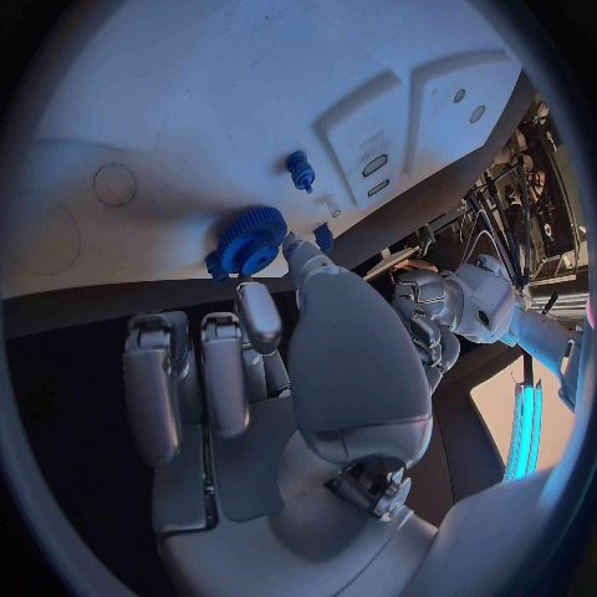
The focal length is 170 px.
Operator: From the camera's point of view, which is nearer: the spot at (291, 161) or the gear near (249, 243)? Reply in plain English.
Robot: Of the spot at (291, 161) and the gear near (249, 243), the one in front from the camera's view is the spot at (291, 161).
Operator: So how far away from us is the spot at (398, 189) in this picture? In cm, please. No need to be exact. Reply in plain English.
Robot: From where the picture was taken, the spot at (398, 189) is about 17 cm away.
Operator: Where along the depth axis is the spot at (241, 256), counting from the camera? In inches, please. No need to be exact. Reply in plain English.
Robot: In camera coordinates, the spot at (241, 256) has a depth of 5 in.
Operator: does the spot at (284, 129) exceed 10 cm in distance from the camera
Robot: Nope.
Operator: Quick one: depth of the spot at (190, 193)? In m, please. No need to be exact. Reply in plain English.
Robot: Looking through the camera, the spot at (190, 193) is about 0.08 m away.
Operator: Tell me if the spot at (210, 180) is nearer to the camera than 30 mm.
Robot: Nope.
